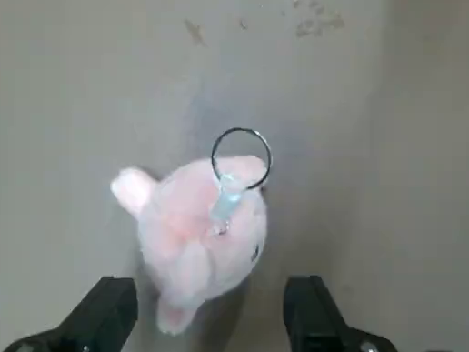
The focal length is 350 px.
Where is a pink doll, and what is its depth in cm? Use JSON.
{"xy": [195, 261], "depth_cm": 15.6}
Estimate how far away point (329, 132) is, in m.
0.25
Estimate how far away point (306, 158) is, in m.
0.25
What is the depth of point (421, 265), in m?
0.25
